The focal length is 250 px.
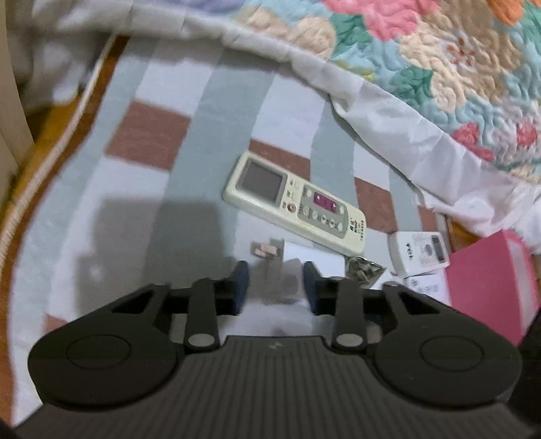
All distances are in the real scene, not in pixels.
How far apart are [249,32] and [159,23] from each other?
0.267ft

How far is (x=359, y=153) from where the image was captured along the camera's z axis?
1.048 feet

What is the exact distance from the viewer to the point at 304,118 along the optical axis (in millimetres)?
281

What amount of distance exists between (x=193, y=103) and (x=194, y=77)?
0.029m

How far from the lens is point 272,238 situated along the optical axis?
0.213 metres

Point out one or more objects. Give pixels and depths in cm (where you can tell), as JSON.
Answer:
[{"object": "floral quilt", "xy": [440, 61], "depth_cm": 22.3}, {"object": "cream remote", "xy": [294, 203], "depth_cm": 21.9}, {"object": "pink box", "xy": [490, 290]}]

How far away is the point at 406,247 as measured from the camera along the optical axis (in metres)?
0.264

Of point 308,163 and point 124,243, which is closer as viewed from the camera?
point 124,243

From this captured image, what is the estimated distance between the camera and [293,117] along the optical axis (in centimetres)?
27.6

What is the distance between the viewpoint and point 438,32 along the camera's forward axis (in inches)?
7.79

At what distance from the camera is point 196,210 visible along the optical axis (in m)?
0.195

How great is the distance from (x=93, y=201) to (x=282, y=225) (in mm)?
156

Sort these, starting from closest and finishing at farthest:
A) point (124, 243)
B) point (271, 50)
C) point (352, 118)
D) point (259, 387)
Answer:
point (259, 387) < point (124, 243) < point (271, 50) < point (352, 118)

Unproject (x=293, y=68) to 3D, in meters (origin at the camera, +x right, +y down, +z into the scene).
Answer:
(0.023, -0.152, 0.242)

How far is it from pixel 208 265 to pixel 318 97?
0.224m

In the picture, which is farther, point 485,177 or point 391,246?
point 485,177

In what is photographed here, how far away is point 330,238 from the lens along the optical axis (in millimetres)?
221

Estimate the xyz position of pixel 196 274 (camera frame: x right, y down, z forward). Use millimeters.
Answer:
(-54, 45, 172)
